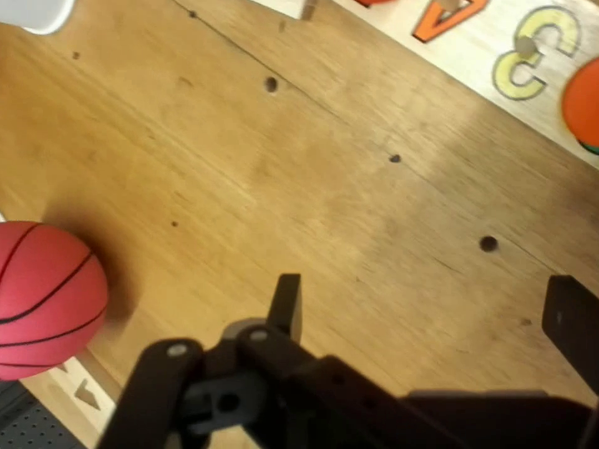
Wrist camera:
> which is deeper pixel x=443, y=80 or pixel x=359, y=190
pixel x=359, y=190
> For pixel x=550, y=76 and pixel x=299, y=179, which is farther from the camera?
pixel x=299, y=179
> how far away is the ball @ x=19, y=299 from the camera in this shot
0.318 m
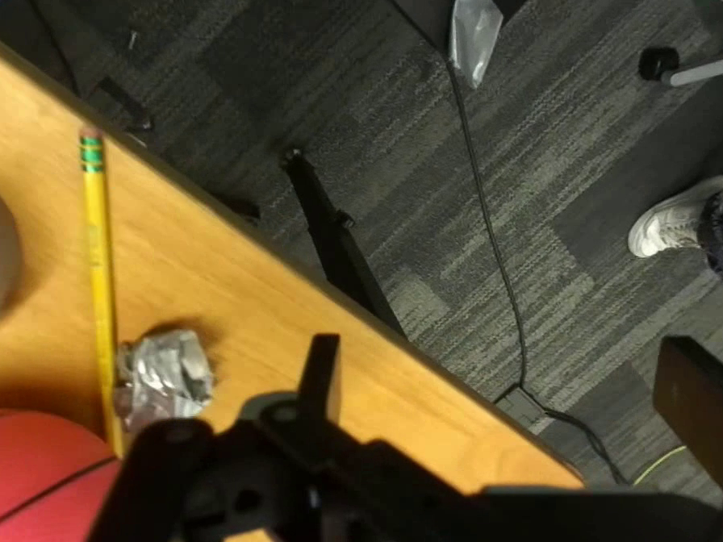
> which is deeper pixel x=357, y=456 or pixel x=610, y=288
pixel x=610, y=288
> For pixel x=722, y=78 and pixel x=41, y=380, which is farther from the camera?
pixel x=722, y=78
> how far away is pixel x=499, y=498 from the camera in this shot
0.093 m
